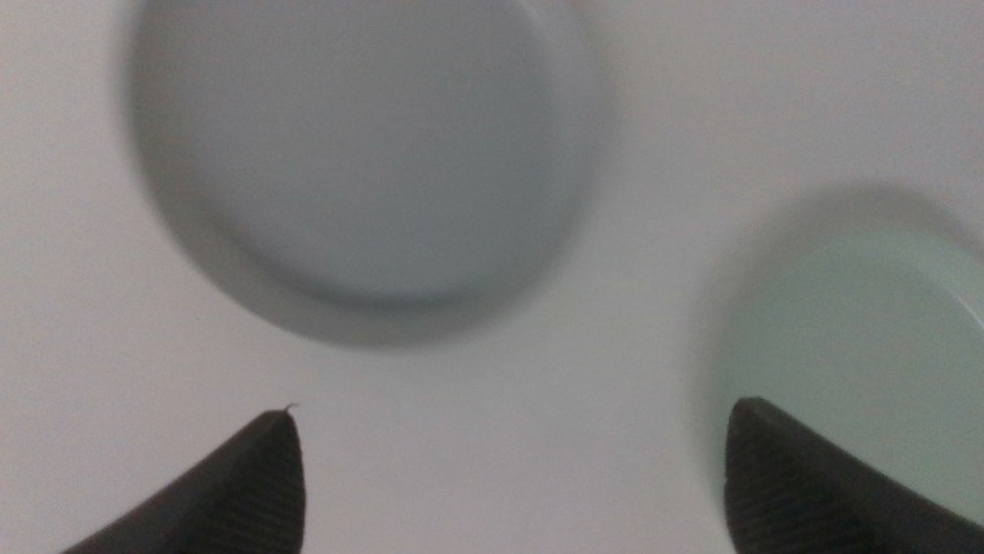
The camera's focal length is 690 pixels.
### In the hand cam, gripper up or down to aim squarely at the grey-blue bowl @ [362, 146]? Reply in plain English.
To line up on the grey-blue bowl @ [362, 146], the camera view shows the gripper should go up.

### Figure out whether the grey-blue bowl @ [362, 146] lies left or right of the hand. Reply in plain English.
Relative to my fingers, the grey-blue bowl @ [362, 146] is on my left.

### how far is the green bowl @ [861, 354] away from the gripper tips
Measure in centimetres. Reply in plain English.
The green bowl @ [861, 354] sits 26.6 cm from the gripper's fingertips.

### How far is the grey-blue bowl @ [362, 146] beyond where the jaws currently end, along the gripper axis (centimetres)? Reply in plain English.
Depth-wise, along the approach, the grey-blue bowl @ [362, 146] lies in front of the fingers by 18.8 cm.

